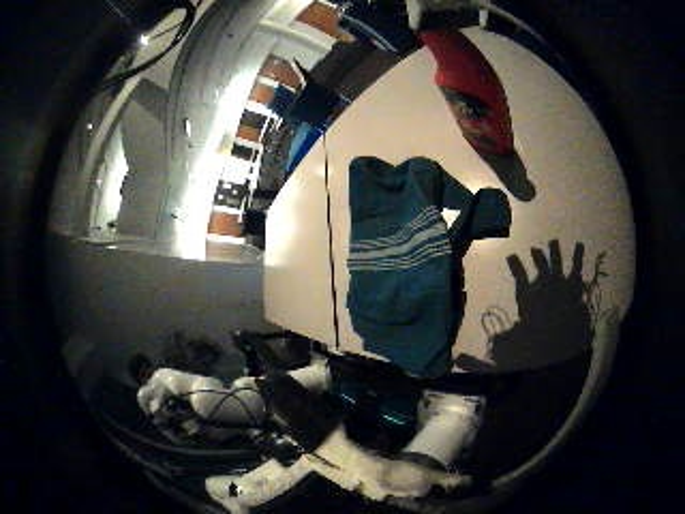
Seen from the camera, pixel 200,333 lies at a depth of 1469 mm.
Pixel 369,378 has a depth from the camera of 372 mm.
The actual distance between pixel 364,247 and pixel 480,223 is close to 219 mm.
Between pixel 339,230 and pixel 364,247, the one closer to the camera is pixel 364,247.
